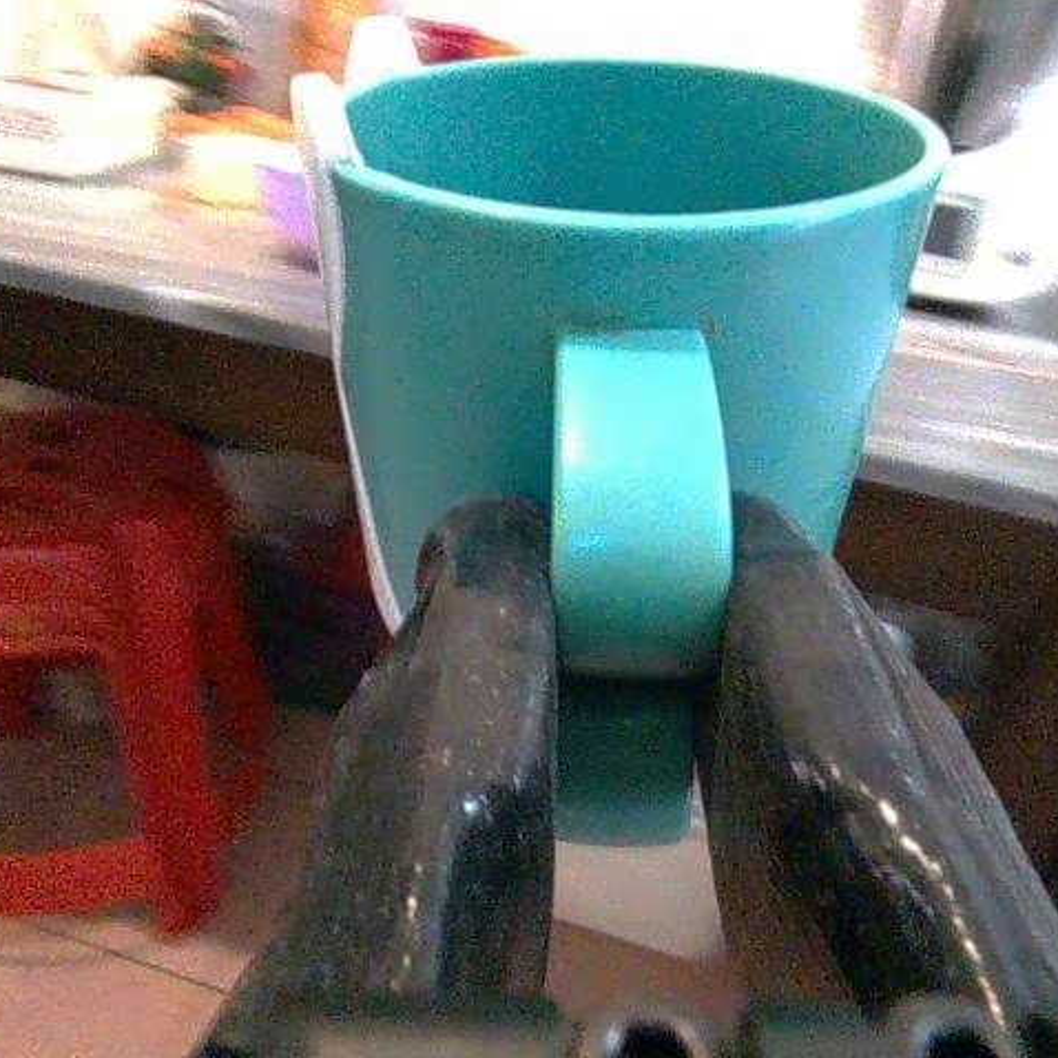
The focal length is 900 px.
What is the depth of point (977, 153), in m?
0.803
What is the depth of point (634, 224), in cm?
8.0
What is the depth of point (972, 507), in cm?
46.3
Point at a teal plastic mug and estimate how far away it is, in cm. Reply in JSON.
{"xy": [627, 273], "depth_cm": 8.2}
